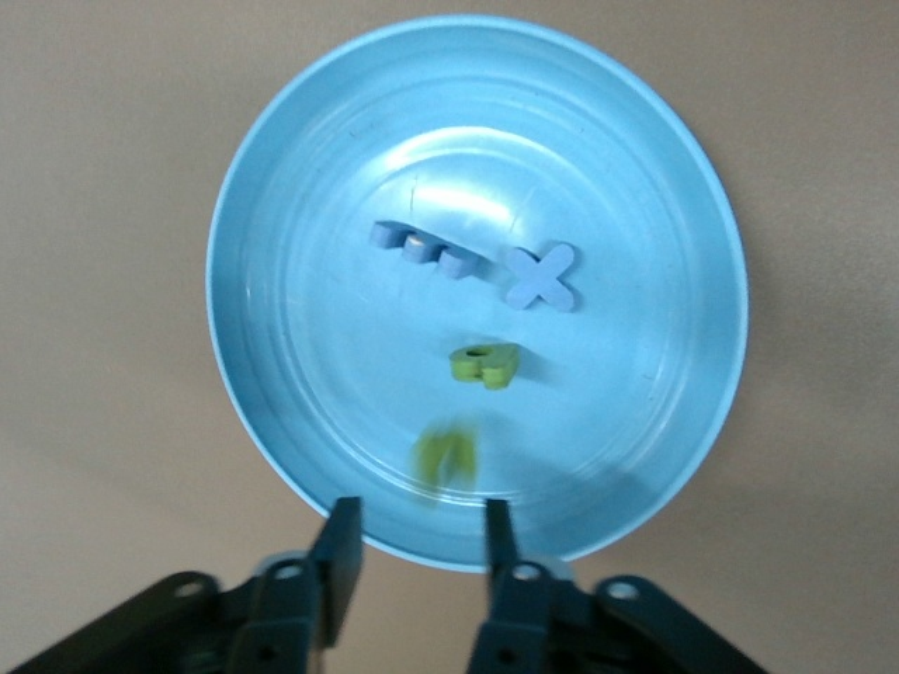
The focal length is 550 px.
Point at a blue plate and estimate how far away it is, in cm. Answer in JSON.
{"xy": [302, 365], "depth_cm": 23.5}
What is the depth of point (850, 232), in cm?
17.5
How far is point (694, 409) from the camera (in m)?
0.184
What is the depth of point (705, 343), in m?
0.180
